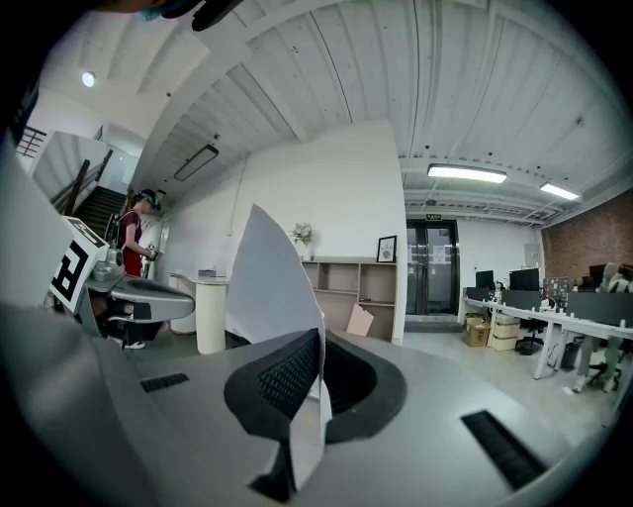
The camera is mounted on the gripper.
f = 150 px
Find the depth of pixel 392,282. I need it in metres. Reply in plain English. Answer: It's about 1.06 metres away.
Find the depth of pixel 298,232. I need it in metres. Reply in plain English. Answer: It's about 1.19 metres away.
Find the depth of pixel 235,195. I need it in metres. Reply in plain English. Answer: It's about 1.88 metres away.
